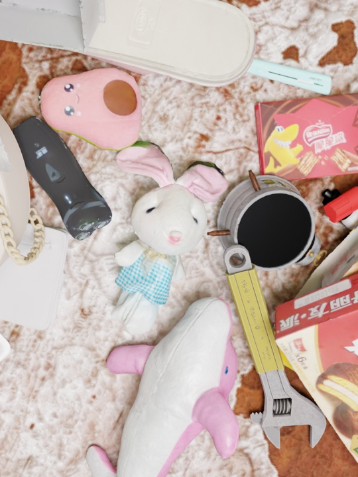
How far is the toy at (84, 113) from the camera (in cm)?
64.9
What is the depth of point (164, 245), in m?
0.59
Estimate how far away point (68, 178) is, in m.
0.62
